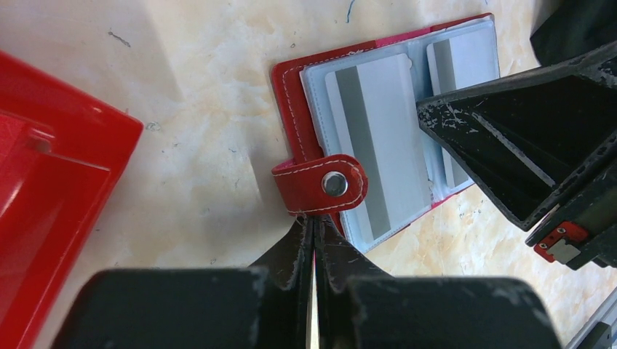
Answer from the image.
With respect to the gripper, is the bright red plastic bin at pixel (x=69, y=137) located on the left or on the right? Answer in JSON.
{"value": "left"}
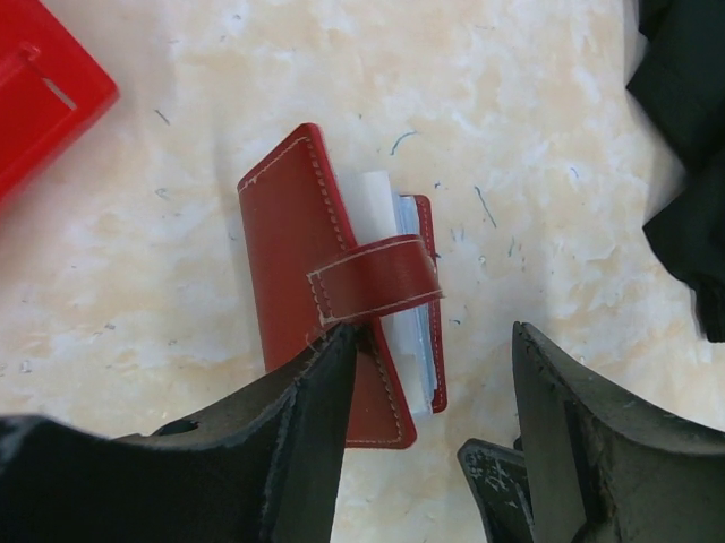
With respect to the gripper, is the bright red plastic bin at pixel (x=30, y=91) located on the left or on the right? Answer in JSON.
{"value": "left"}
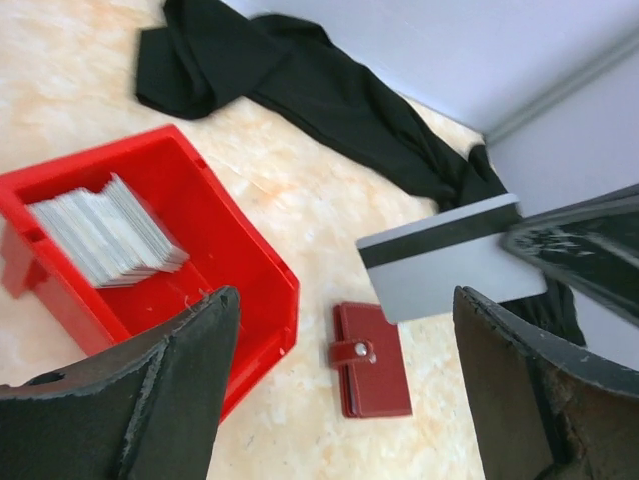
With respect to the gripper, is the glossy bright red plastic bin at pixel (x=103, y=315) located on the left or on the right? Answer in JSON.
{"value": "left"}
